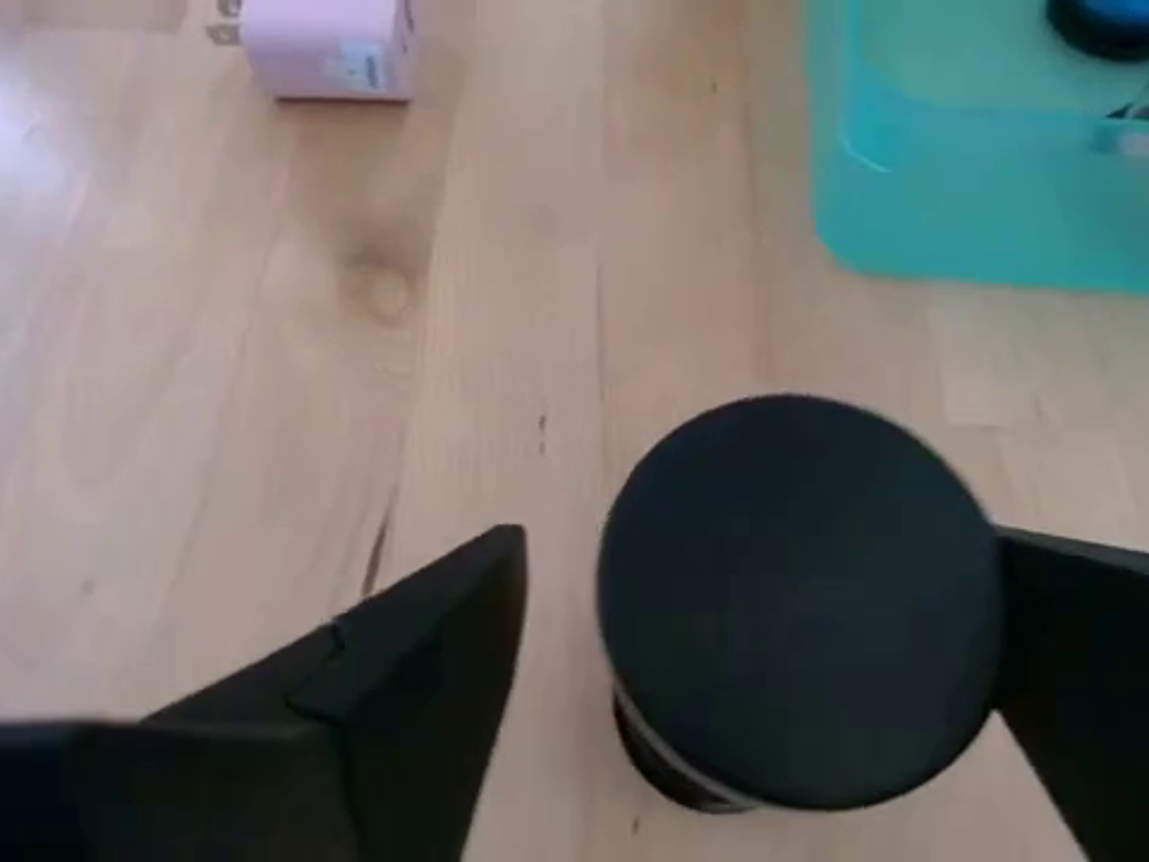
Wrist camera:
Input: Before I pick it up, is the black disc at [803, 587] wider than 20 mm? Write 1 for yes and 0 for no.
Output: 1
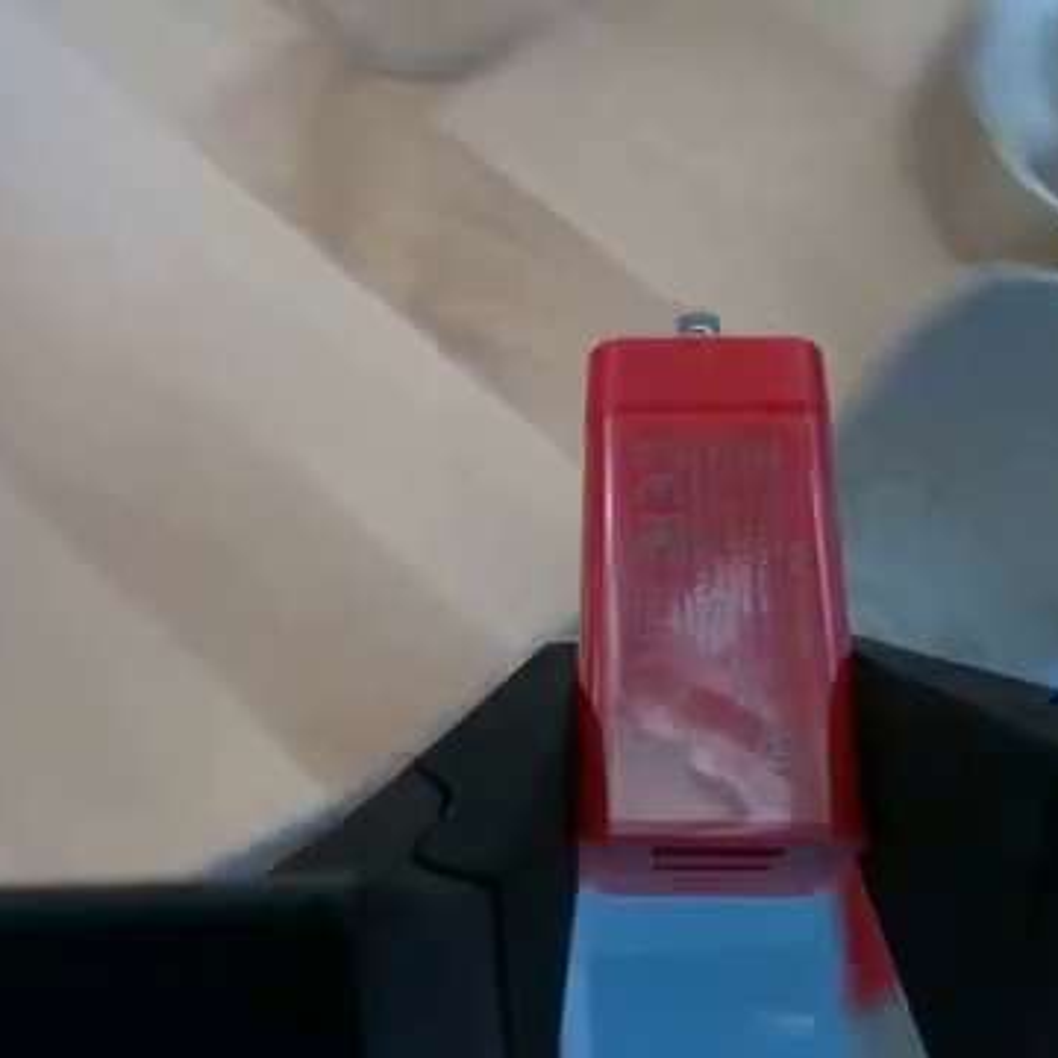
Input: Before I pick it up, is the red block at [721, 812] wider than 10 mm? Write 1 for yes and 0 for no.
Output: 1
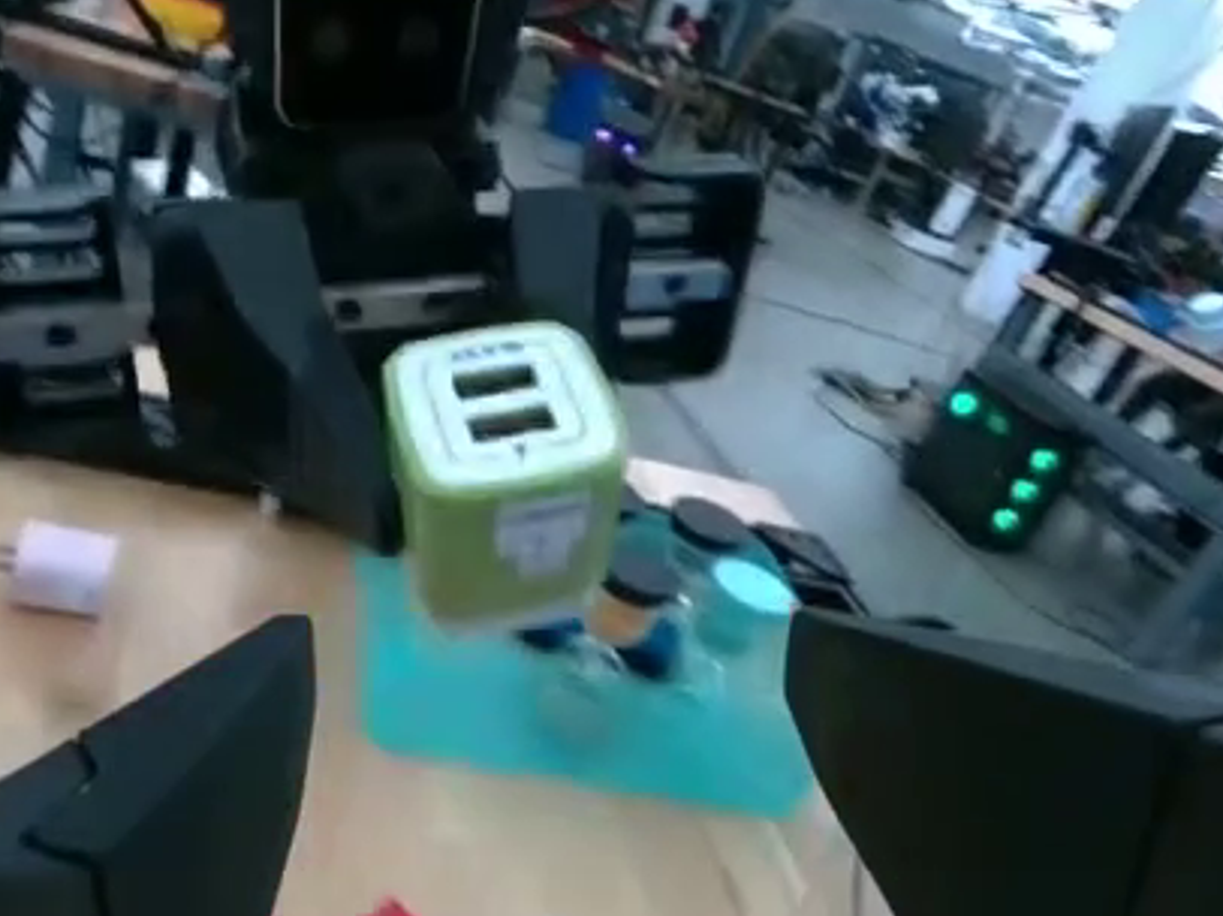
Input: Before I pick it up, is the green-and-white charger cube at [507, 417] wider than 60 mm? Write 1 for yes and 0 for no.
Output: 0
